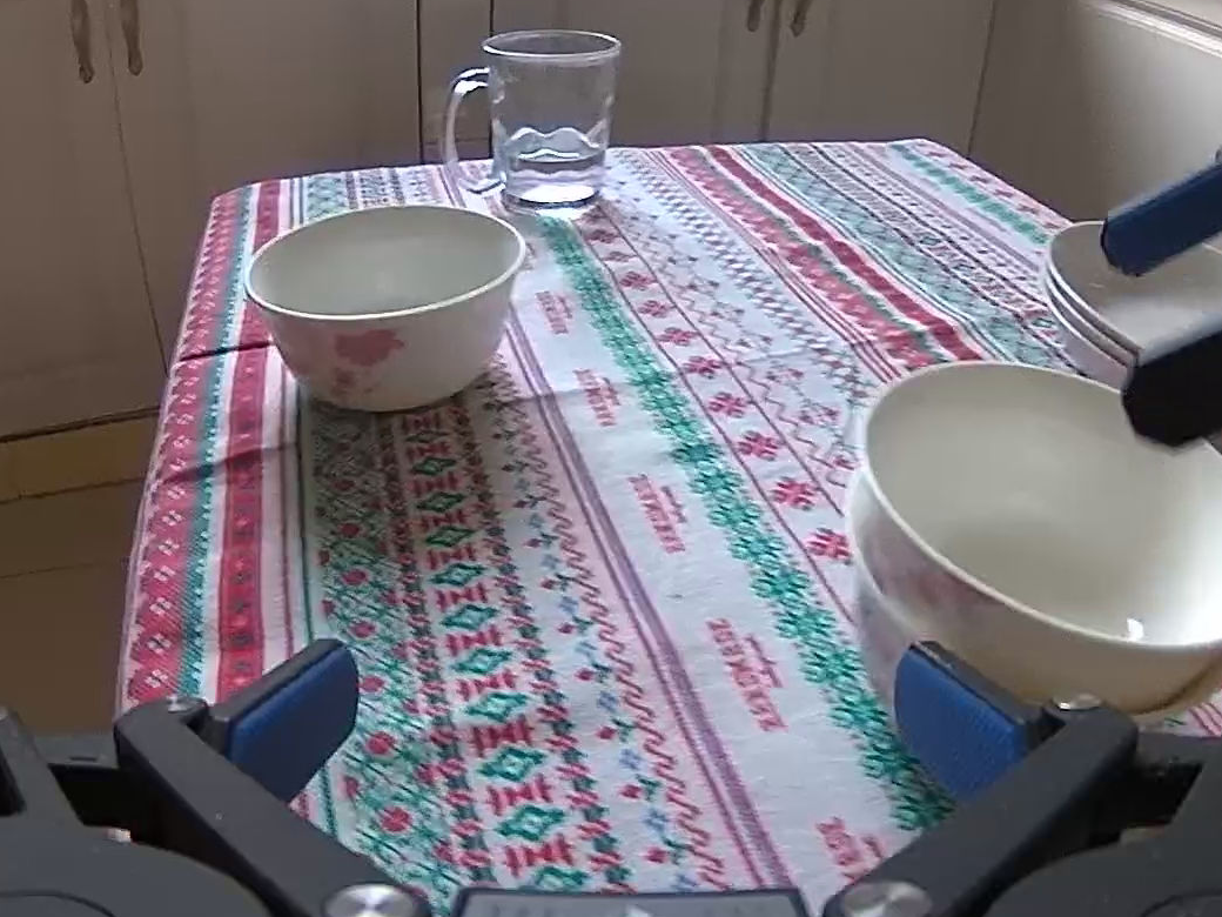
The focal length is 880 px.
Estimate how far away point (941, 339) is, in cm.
39.0
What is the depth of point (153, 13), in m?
0.785
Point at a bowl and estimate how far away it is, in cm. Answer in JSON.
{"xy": [400, 346], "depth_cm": 28.9}
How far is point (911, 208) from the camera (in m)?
0.534
